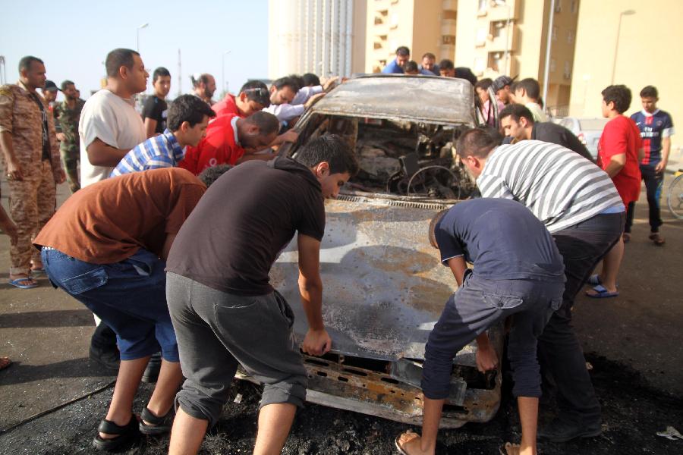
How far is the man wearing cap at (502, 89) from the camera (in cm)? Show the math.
Opposite edges: (502, 75), (502, 107)
Actual size ≈ 38.1 cm
Apparent size = 107 - 75 = 32 px
Focal length ≈ 480 px
Distance = focal length * actual size / apparent size = 480 * 38.1 / 32 = 571.5 cm
